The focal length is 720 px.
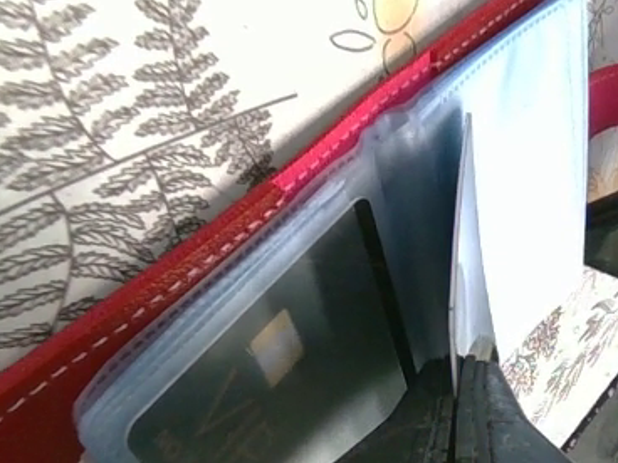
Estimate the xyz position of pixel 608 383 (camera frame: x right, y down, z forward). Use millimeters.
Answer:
(139, 71, 313)

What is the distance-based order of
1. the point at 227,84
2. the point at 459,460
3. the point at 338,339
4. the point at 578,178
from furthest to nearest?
the point at 578,178
the point at 338,339
the point at 227,84
the point at 459,460

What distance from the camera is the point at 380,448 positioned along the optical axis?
9.2cm

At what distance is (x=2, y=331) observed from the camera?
95 millimetres

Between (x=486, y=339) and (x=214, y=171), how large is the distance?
0.301 ft

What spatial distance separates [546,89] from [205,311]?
99 mm

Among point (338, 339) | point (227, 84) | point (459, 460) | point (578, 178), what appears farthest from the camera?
point (578, 178)

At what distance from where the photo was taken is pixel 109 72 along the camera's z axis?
0.096 m

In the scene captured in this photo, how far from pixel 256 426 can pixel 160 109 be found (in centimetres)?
5.3

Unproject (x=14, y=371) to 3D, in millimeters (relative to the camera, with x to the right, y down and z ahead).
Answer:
(-35, 17, 97)

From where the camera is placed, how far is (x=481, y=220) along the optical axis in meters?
0.161

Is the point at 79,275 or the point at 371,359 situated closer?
the point at 79,275

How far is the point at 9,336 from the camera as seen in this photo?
96 millimetres

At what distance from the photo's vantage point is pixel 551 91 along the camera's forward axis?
0.166 m

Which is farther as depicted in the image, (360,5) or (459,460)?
(360,5)

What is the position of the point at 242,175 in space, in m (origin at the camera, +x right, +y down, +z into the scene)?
(-0.009, -0.008, 0.116)

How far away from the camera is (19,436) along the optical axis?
0.321 ft

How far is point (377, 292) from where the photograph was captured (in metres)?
0.138

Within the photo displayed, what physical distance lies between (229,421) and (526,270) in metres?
0.100

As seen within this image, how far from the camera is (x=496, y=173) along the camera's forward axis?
6.28 inches

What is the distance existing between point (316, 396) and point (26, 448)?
50mm

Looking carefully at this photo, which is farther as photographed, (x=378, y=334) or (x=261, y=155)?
(x=378, y=334)
